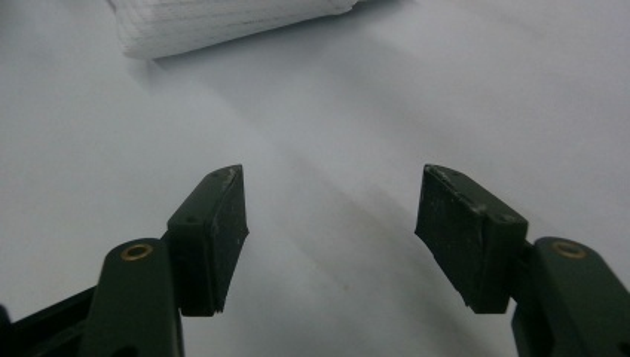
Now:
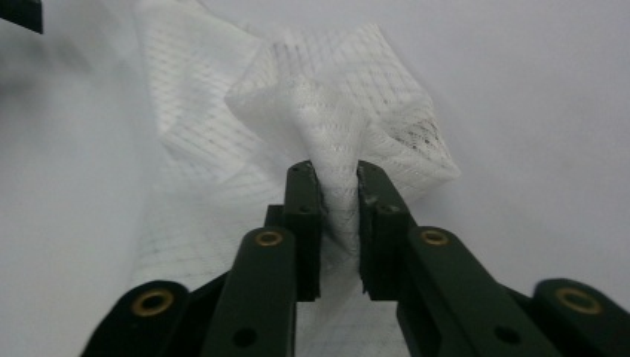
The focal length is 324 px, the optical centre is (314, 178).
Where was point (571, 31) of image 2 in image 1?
out of view
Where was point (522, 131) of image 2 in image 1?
[494, 19]
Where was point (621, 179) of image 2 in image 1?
[581, 53]
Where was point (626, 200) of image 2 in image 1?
[585, 68]
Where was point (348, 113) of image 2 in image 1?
out of view
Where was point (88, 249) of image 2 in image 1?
[40, 140]
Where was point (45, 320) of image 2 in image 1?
out of view
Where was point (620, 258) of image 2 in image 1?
[582, 113]
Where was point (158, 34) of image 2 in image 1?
out of view
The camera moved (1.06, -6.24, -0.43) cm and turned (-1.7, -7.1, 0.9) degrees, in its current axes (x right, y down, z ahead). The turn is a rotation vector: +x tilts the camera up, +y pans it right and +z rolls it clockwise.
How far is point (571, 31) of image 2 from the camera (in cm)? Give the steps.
Match in image 1: out of view, so can't triangulate
Depth by eye ≈ 16.0 cm
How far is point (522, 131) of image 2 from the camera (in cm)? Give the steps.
Match in image 1: (494, 19)
Lens distortion: small
With the camera's turn undone = (494, 19) rotated by (1.7, 7.1, -0.9) degrees = (551, -10)
Disparity in y = -10 − 131 = -141 px
Pixels from centre = -10 − 178 = -188 px
Depth = (focal length × move down − pixels from centre × move ahead) / disparity = (324 × (-6.24) − (-188) × (-0.43)) / (-141) = (-2021.76 − 80.84) / (-141) = -2102.6 / (-141) = 14.9 cm
